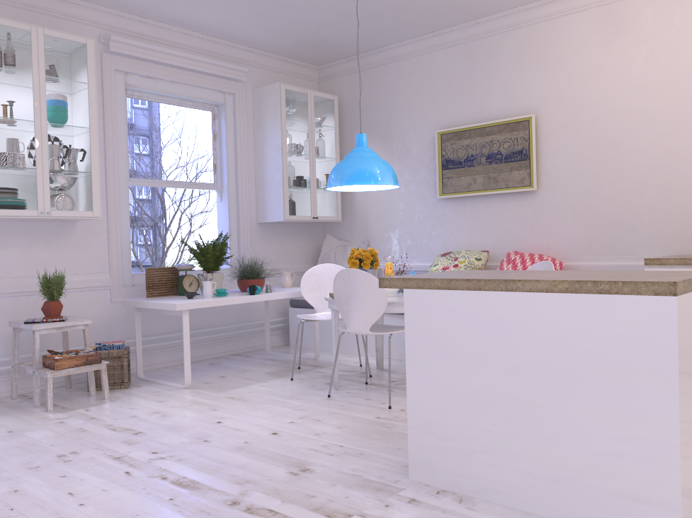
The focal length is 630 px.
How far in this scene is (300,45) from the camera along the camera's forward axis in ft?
19.9

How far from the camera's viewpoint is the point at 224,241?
5.12 meters

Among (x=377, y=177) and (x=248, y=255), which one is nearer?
(x=377, y=177)

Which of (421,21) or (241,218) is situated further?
(241,218)

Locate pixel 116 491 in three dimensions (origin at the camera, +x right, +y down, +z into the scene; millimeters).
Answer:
(-945, 958, 2594)

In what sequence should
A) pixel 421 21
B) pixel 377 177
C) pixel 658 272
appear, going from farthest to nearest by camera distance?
pixel 421 21 → pixel 377 177 → pixel 658 272

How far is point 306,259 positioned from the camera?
6714mm

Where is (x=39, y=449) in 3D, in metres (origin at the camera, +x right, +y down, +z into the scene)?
(-1.56, 0.96, 3.20)

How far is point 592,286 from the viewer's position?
208 centimetres

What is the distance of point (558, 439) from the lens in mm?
2179

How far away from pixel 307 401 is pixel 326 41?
3566 millimetres

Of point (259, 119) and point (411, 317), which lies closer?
point (411, 317)

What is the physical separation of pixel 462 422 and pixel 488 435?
12 cm

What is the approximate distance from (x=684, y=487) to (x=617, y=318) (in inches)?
21.8

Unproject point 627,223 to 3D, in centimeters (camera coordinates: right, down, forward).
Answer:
(215, -27, 477)

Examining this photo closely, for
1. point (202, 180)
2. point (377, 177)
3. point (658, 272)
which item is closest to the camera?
point (658, 272)

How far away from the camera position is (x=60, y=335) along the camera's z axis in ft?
15.6

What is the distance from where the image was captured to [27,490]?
2.63 m

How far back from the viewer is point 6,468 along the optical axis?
2.92m

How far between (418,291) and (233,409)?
1.82 meters

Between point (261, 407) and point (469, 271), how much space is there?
5.43 feet

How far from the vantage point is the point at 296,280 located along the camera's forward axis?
660 centimetres

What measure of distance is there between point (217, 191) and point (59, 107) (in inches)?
73.2
